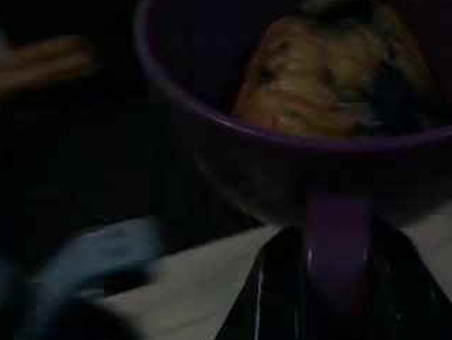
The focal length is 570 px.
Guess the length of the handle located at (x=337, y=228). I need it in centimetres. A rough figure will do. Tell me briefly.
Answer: Looks like 2 centimetres.
